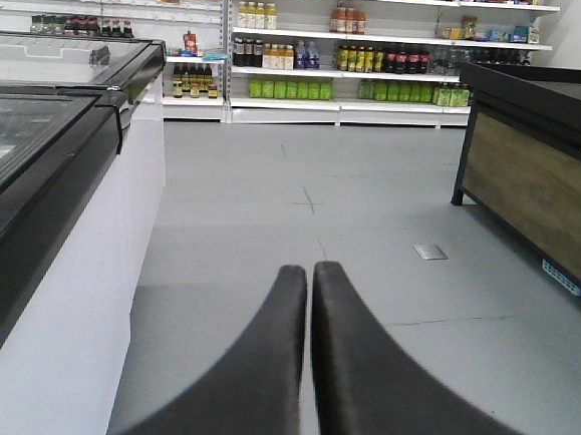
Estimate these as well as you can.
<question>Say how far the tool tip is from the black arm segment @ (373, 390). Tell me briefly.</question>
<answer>The gap is 0.05 m.</answer>
